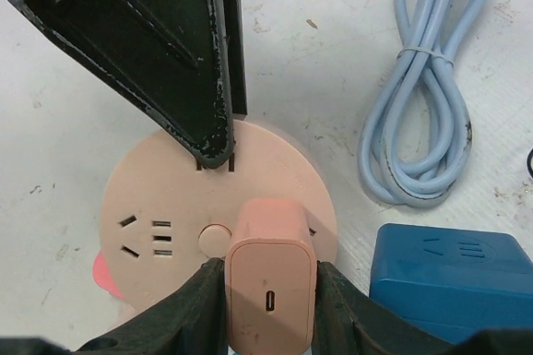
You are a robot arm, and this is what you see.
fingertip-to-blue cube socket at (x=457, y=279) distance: 65 millimetres
